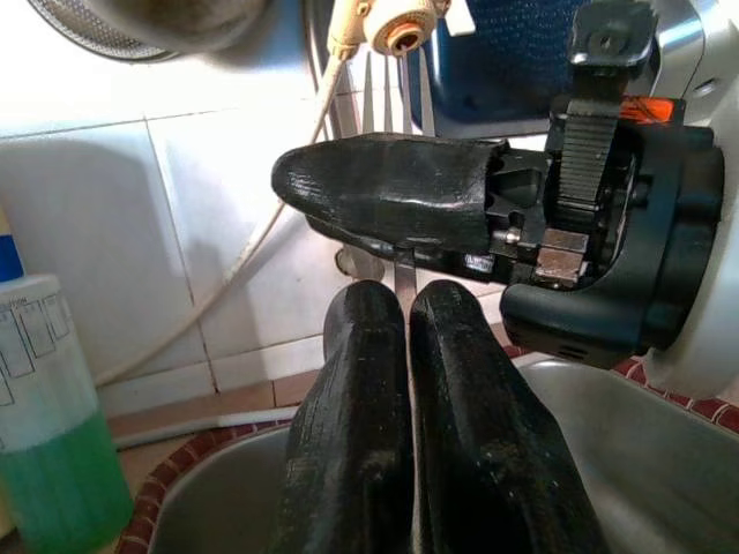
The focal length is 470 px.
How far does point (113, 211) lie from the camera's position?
0.414 metres

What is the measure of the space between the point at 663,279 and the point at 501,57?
1.351 feet

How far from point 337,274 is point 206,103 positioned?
20.1 centimetres

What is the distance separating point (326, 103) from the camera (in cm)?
34.4

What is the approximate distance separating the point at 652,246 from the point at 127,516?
34.5cm

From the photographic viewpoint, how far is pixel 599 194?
0.333 feet

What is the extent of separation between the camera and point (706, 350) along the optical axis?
9.1cm

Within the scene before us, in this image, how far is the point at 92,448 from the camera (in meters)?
0.282

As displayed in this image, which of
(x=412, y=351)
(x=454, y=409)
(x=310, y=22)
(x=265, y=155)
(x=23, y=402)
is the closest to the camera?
(x=454, y=409)

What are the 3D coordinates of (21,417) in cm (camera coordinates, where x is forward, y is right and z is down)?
(25.5, -19.4, 7.7)

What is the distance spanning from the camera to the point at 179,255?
43.5 centimetres

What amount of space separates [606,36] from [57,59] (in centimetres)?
44.0

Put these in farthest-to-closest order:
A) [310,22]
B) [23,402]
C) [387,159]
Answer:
1. [310,22]
2. [23,402]
3. [387,159]

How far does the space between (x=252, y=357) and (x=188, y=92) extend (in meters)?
0.256

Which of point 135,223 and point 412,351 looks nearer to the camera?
point 412,351

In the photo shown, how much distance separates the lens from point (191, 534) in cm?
34.5

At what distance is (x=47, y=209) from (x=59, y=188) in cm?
2.1

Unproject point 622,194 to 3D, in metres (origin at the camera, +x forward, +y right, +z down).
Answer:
(0.100, 0.054, -0.018)

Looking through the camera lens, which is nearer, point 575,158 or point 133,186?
point 575,158

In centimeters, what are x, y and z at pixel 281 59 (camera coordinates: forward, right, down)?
(42.6, -8.5, -20.2)

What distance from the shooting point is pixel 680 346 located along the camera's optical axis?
96mm

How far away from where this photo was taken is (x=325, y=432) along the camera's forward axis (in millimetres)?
60

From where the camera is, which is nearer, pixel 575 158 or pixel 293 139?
pixel 575 158
